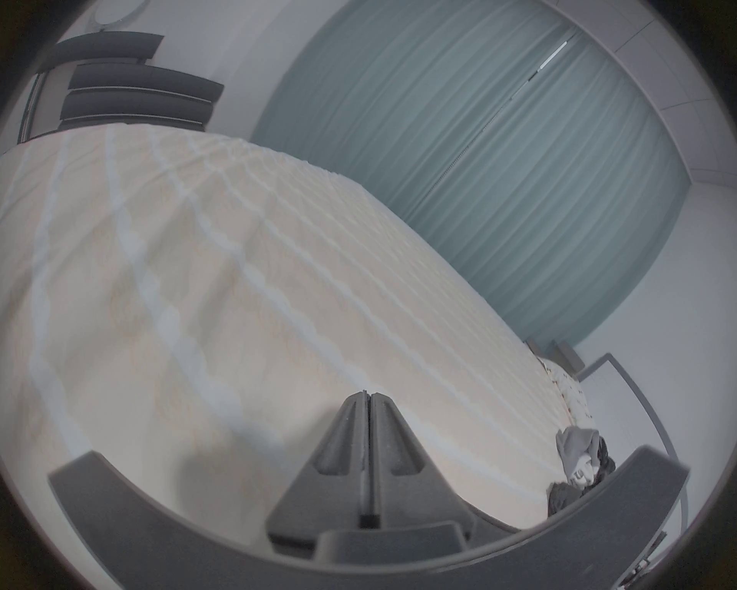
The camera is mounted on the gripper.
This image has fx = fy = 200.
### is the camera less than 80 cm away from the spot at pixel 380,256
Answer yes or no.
yes

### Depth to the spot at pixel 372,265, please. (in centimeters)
about 32.3 cm

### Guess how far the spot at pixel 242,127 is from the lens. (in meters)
about 1.299 m

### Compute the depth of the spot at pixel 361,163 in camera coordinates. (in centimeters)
about 123.4 cm

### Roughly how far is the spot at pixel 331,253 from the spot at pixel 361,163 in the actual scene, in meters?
about 1.303 m

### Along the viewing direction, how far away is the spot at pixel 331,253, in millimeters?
about 262 mm

